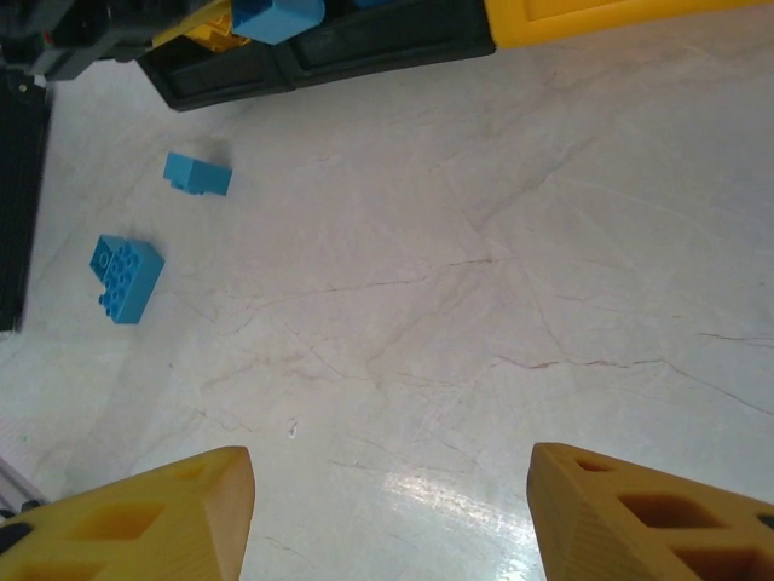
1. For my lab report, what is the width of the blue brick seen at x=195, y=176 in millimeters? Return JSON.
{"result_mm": 23}
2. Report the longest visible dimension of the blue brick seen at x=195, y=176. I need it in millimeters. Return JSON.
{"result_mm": 44}
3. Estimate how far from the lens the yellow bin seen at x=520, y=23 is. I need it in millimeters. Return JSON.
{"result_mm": 185}
